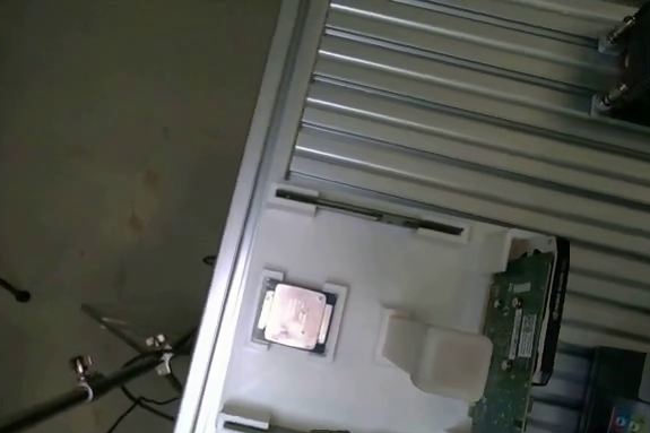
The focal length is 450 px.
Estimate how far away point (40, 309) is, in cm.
120.2
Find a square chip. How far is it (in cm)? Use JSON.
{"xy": [294, 317], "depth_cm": 31.6}
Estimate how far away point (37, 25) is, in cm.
126.4
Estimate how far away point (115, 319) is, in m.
1.178
